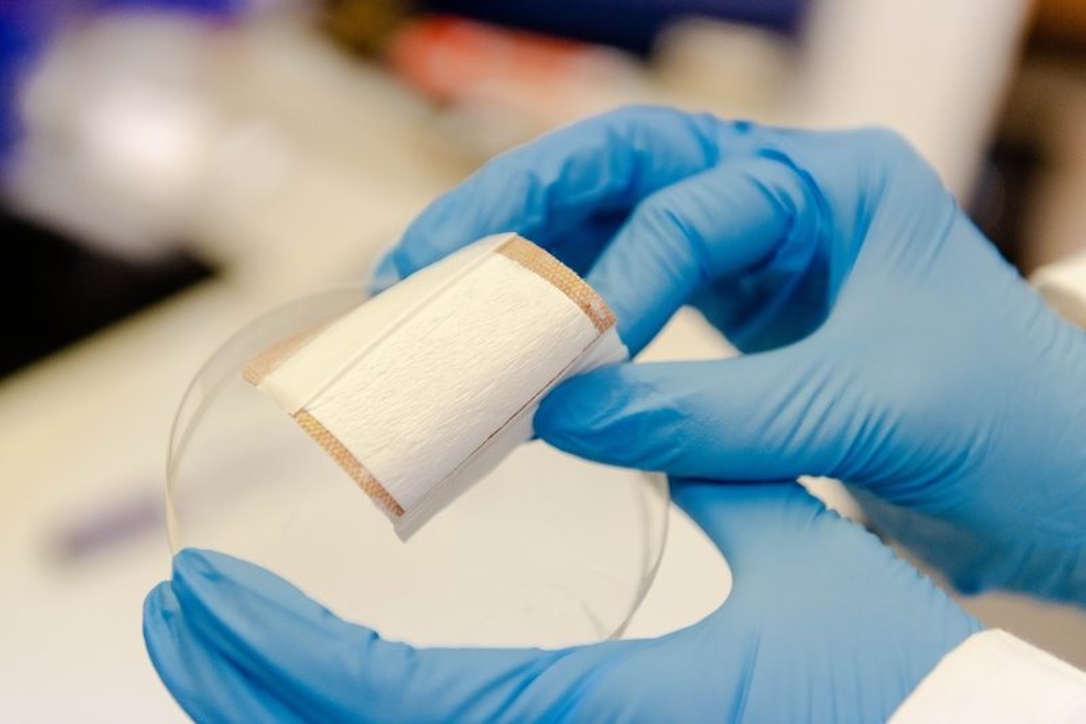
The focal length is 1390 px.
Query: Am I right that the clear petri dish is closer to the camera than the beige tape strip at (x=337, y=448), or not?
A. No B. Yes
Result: A.
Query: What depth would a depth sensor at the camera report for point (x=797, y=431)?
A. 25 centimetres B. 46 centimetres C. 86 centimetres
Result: A.
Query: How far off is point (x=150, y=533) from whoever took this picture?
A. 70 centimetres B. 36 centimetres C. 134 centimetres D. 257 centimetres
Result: B.
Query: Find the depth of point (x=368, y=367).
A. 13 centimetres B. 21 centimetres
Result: B.
